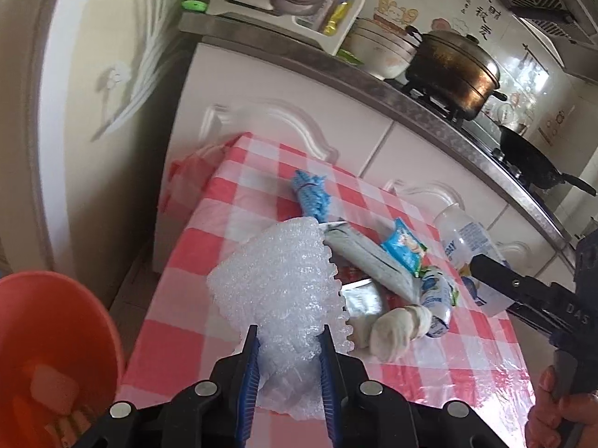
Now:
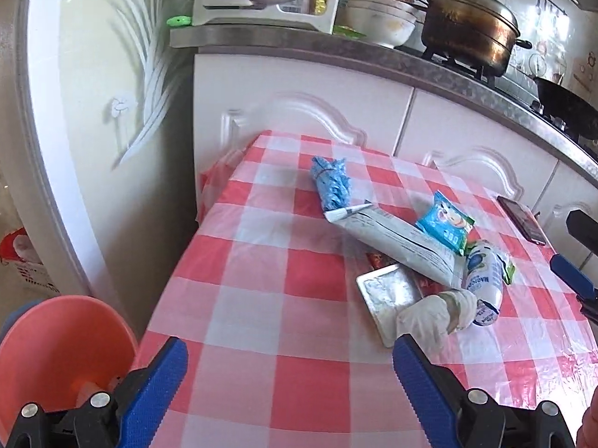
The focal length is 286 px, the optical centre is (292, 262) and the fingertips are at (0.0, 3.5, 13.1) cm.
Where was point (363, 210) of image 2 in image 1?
[340, 227]
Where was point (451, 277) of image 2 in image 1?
[412, 295]
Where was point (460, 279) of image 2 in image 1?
[418, 297]
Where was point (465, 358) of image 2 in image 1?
[419, 362]
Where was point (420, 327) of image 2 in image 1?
[394, 334]
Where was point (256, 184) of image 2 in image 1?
[242, 186]
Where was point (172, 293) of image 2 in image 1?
[170, 283]
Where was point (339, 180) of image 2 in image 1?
[321, 196]
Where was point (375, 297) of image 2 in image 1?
[353, 305]
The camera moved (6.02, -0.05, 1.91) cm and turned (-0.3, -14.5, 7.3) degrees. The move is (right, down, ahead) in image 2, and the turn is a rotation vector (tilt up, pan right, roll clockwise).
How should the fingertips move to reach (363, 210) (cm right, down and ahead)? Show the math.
In image 1: (340, 227)
Lens distortion: small
Corrected for the turn = (340, 227) rotated by (0.3, 14.5, -7.3) degrees = (414, 212)
Shift in x = 414 - 363 = 51 px
Pixels from centre = 414 - 292 = 122 px
Depth = (focal length * move right - pixels from centre * move ahead) / shift = (286 * 6.02 - 122 * 1.91) / 51 = (1721.72 - 233.02) / 51 = 1488.7 / 51 = 29.2 cm
Right of the camera ~ 7.5 cm
Down from the camera ~ -5.5 cm
From the fingertips = (right, down, depth) - fingertips = (7.5, -5.5, 29.2) - (0.0, 3.5, 13.1) = (7.5, -9.0, 16.1) cm
If I closed now, would that point be between the fingertips? no
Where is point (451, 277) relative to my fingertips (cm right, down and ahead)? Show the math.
In image 1: (412, 295)
Lens distortion: too large to triangulate
Depth by eye ~ 23.5 cm
Right of the camera ~ 14.7 cm
Down from the camera ~ 1.4 cm
From the fingertips = (right, down, depth) - fingertips = (14.7, 1.4, 23.5) - (0.0, 3.5, 13.1) = (14.7, -2.1, 10.4) cm
If I closed now, would that point be between the fingertips? no
